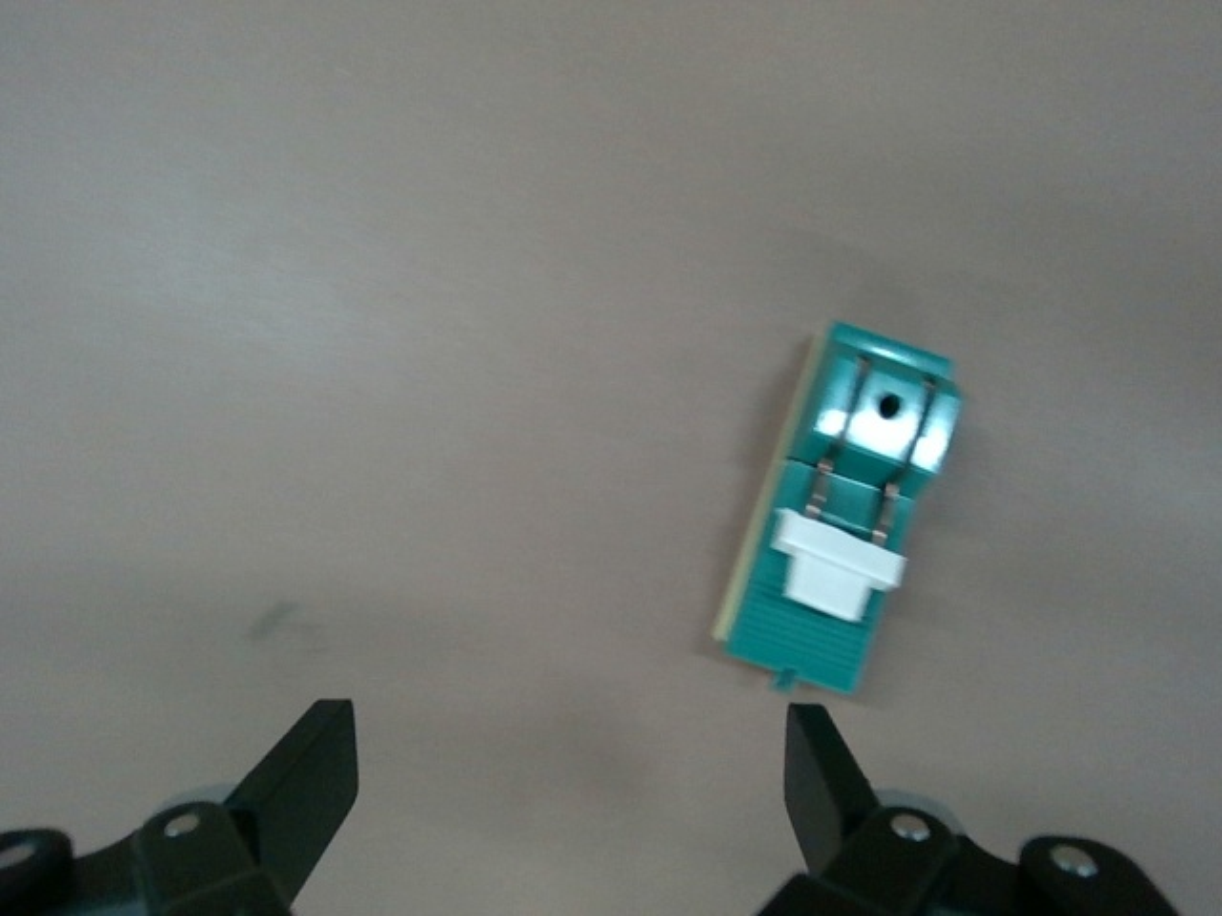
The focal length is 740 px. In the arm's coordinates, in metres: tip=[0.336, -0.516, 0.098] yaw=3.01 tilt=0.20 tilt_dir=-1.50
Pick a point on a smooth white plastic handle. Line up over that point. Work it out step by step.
Smooth white plastic handle: at (837, 567)
Where the gripper would land: (602, 667)
Offset right in the picture ~ 0.076 m
Offset up in the picture ~ 0.035 m
Picture right, in the arm's axes = (cos(yaw), sin(yaw)) = (cos(3.01), sin(3.01)) = (-0.991, 0.131)
Picture up, in the arm's axes = (-sin(yaw), cos(yaw)) = (-0.131, -0.991)
Move = offset right * picture right + offset up * picture up = 0.076 * (-0.991, 0.131) + 0.035 * (-0.131, -0.991) = (-0.080, -0.025) m
New position = tip + move = (0.336, -0.516) + (-0.080, -0.025) = (0.256, -0.541) m
Distance to move = sqrt((-0.080)**2 + (-0.025)**2) = 0.084 m
Lined up before moving (within 0.02 m)? 0.084 >= 0.02, so no
